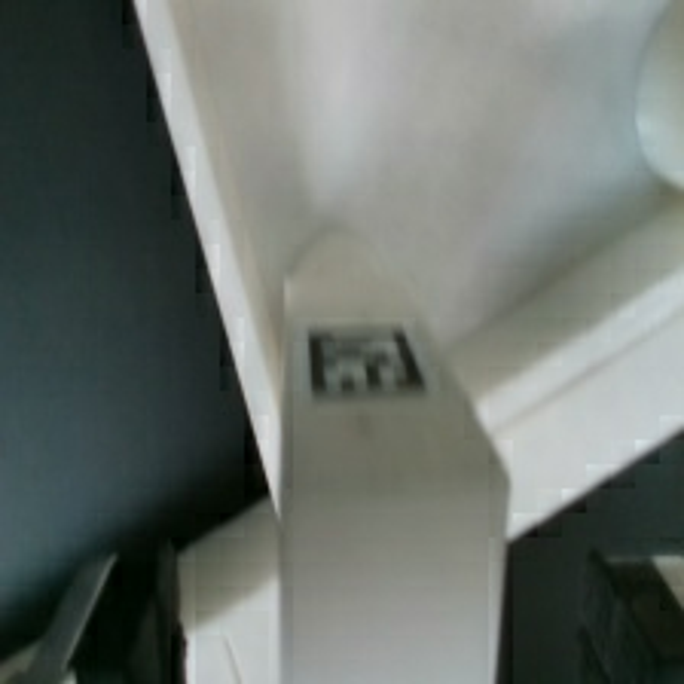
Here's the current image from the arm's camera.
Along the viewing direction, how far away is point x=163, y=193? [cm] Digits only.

14.1

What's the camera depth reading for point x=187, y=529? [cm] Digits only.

16.2

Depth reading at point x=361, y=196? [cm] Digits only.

14.7

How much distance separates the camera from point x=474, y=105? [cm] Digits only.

14.5

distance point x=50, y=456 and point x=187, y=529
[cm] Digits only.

4.4

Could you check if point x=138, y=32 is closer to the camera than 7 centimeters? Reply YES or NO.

NO

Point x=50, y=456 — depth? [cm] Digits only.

15.2

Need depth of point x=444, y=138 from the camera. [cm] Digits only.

14.6

